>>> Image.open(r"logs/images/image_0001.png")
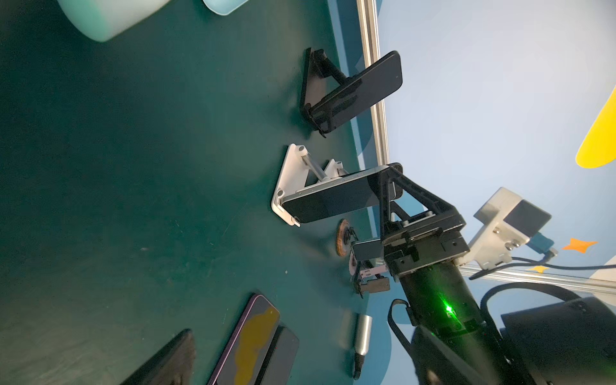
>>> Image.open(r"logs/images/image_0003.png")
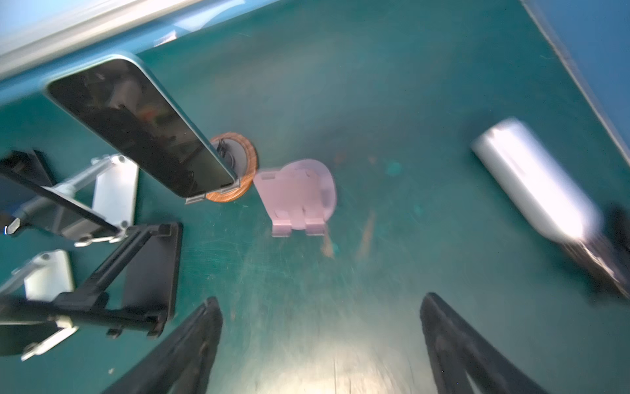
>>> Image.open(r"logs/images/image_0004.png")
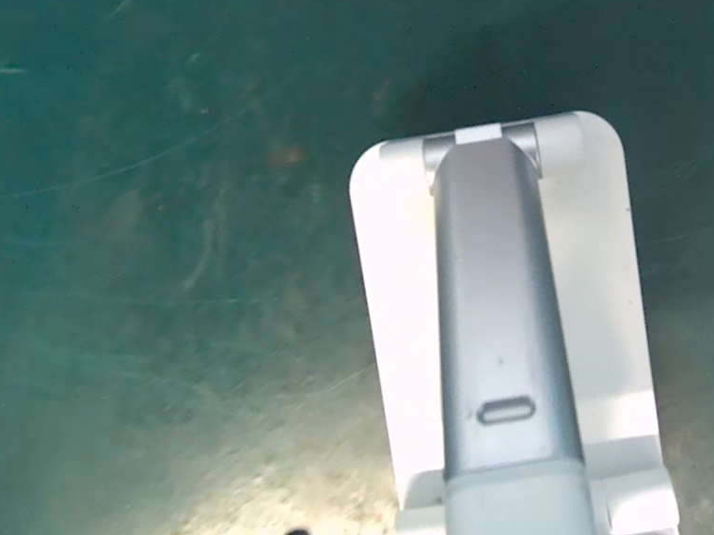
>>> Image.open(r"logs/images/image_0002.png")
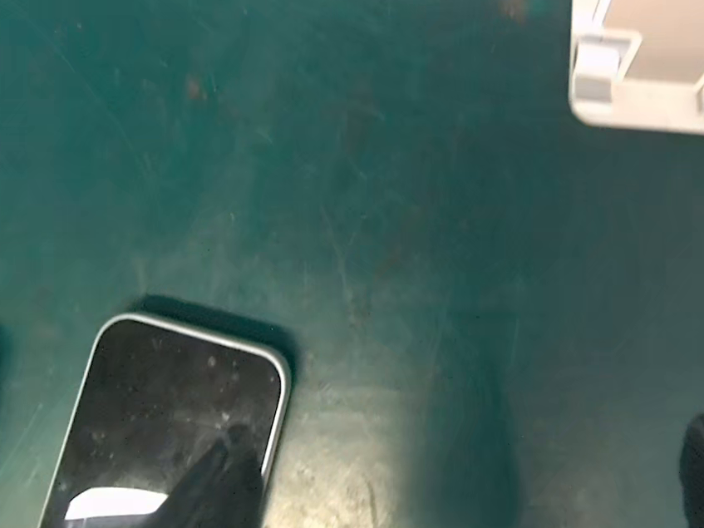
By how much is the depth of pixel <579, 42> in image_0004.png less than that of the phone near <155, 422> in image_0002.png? 7.8 cm.
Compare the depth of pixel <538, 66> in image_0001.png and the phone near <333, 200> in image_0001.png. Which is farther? Pixel <538, 66> in image_0001.png.
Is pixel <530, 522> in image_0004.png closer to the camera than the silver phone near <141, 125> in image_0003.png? Yep.
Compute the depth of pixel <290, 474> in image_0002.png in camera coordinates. Roughly 22.7 cm.
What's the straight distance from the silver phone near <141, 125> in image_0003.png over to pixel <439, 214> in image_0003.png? Roughly 30.2 cm.
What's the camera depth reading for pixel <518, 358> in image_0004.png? Roughly 10.0 cm.
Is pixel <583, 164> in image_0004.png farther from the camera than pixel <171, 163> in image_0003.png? Nope.
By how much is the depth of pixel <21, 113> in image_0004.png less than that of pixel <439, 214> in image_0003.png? 6.1 cm.
